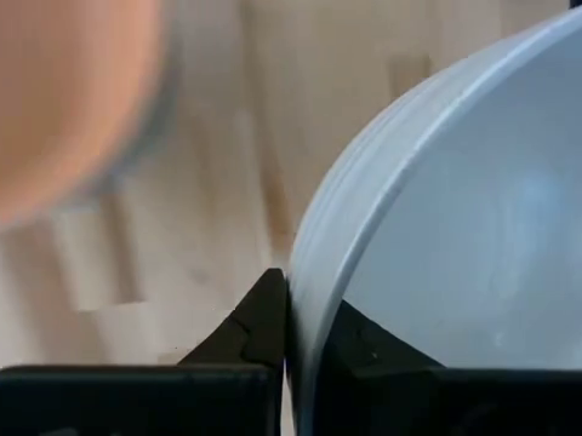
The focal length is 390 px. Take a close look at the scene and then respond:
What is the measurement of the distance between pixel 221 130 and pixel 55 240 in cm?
12.7

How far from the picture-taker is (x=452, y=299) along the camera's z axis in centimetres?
13.8

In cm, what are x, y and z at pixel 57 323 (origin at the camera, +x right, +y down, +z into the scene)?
(-15.4, 7.0, 24.5)

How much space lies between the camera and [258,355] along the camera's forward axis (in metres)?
0.06

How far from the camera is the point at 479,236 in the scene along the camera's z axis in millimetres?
135

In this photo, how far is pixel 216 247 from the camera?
0.854ft

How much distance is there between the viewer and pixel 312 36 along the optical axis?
9.89 inches

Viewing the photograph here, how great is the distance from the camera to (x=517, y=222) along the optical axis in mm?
137

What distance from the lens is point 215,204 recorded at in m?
0.26

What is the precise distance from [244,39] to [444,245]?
0.596 feet

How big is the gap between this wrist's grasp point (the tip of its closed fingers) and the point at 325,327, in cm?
3.9

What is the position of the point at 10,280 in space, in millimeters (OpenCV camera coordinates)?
(-180, 40, 235)

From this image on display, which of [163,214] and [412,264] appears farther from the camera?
[163,214]

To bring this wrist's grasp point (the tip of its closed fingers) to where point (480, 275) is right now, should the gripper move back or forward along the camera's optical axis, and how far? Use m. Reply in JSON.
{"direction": "forward", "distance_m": 0.030}

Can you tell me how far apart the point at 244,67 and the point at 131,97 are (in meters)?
0.07

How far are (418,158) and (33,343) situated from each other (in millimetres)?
275

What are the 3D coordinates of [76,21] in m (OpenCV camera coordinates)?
(-0.125, -0.116, 0.219)

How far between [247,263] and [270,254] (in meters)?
0.02

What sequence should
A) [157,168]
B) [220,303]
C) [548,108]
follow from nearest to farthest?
1. [548,108]
2. [157,168]
3. [220,303]

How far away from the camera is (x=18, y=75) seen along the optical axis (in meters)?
0.21

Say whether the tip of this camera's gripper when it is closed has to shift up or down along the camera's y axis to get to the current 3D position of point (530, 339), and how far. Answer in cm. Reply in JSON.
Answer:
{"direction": "down", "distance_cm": 2.4}

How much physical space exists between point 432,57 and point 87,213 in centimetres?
24.8

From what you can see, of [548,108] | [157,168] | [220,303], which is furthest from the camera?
[220,303]

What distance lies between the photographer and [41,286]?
239mm

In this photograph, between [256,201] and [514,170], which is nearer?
[514,170]

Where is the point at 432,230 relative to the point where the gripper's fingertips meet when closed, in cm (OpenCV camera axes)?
(4.4, -1.6, 1.8)

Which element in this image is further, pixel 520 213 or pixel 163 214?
pixel 163 214
